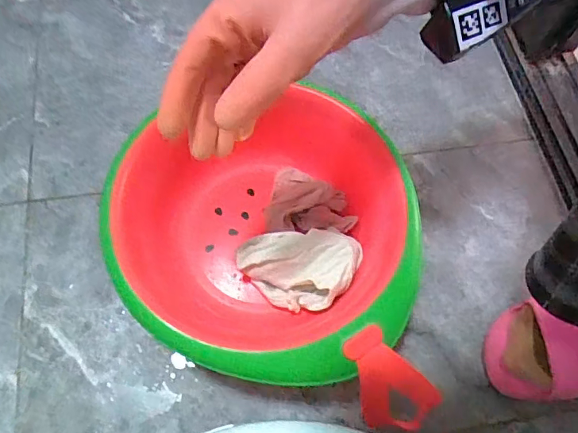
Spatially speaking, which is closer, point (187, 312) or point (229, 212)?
point (187, 312)

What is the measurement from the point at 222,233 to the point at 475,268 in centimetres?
27.8

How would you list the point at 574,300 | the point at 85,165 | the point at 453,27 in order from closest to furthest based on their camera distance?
the point at 453,27 < the point at 574,300 < the point at 85,165

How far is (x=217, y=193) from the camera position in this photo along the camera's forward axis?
49.6 centimetres

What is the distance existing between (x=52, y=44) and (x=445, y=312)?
1.874ft

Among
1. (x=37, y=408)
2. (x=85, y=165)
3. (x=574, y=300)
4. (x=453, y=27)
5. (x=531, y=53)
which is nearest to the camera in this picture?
(x=453, y=27)

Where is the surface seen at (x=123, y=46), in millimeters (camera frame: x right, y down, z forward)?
(-211, -217, 578)

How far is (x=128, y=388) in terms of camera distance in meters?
0.43

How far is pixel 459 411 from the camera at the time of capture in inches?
17.28

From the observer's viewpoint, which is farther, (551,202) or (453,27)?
(551,202)

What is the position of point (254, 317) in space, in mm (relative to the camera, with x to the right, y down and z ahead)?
(-35, 101, 454)

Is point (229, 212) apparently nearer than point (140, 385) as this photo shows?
No

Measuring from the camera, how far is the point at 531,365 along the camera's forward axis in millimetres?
424

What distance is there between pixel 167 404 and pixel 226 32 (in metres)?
0.34

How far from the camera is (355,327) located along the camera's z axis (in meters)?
0.36

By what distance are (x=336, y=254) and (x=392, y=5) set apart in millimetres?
233

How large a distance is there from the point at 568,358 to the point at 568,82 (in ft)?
1.16

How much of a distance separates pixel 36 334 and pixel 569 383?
50.5 cm

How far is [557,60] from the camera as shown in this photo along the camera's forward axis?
0.58 meters

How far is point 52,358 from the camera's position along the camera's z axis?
1.427 ft

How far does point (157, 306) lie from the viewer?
36.8 centimetres

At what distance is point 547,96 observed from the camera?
0.55 m

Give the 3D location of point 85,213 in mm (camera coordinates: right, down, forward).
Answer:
(-220, -3, 491)
